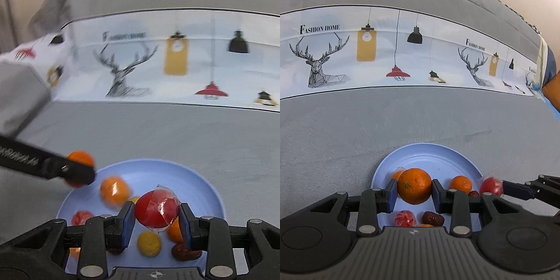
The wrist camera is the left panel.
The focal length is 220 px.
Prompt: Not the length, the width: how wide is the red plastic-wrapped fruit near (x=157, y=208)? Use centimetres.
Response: ~2.7 cm.

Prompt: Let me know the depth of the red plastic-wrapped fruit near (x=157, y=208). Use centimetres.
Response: ~13.6 cm.

